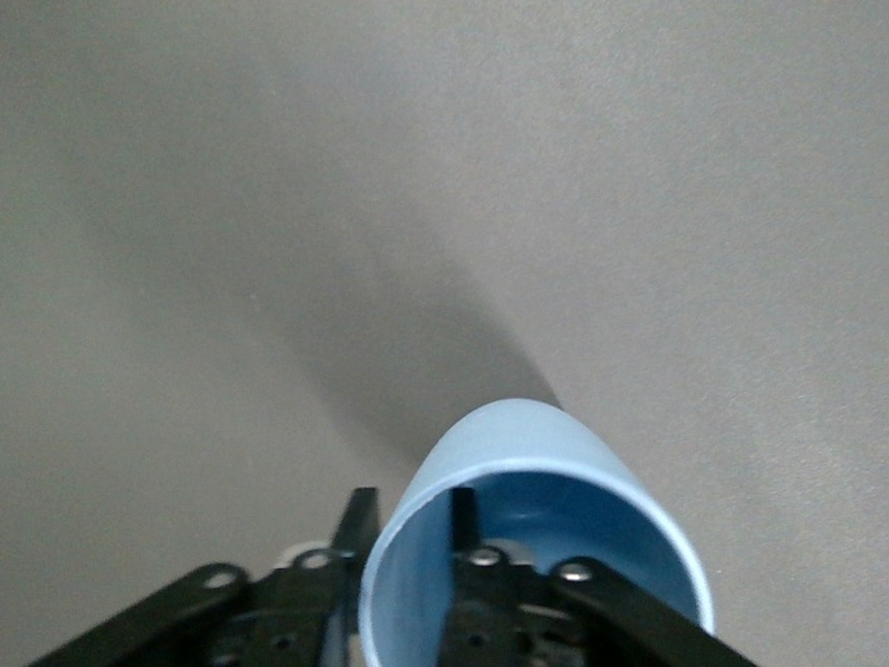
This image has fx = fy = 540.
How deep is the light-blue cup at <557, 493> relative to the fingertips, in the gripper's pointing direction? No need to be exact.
5 centimeters

